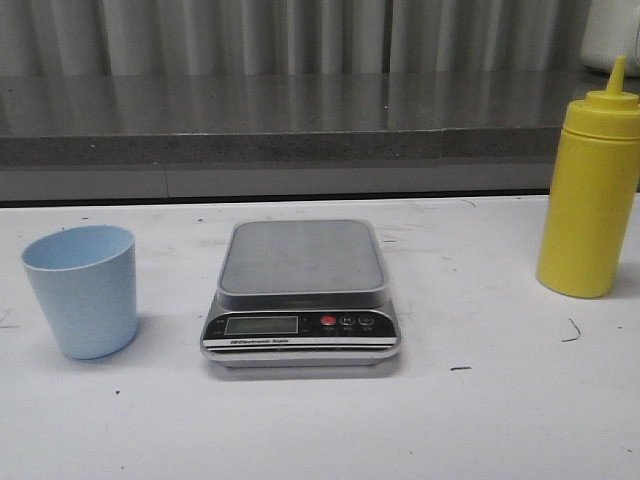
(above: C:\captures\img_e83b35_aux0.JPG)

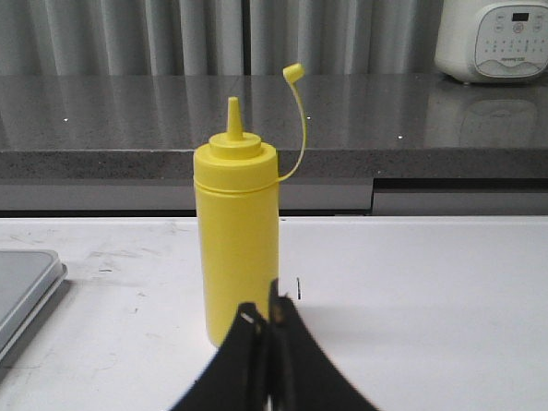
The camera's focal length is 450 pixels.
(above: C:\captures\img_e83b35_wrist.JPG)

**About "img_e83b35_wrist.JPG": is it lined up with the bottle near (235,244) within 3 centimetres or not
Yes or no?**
No

